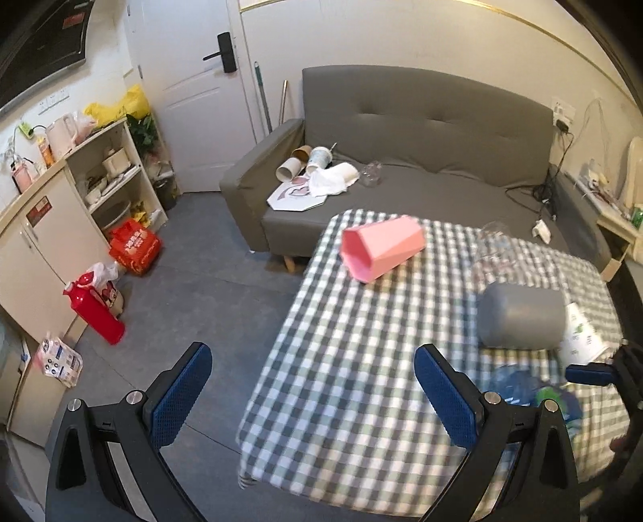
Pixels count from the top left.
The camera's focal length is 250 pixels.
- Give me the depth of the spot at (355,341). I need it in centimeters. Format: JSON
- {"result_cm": 24.5}
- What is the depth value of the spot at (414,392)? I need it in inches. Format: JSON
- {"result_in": 7.9}
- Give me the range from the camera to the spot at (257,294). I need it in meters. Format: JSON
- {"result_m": 0.967}
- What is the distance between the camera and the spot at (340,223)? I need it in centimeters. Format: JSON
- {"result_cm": 37.5}
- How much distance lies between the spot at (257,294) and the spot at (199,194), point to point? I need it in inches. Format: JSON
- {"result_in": 44.9}
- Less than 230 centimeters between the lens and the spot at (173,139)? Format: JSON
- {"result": true}
